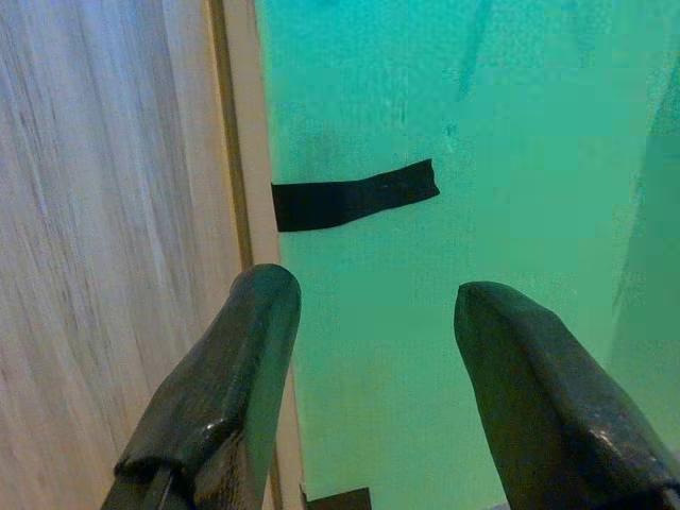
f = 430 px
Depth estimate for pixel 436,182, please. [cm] 17.6 cm.
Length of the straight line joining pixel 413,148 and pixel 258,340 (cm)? Close to 12.3 cm.
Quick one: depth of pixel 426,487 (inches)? Its depth is about 9.0 in.
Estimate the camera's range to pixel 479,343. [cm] That's 8.8 cm.
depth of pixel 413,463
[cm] I'd say 22.1 cm.
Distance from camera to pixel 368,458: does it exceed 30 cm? No
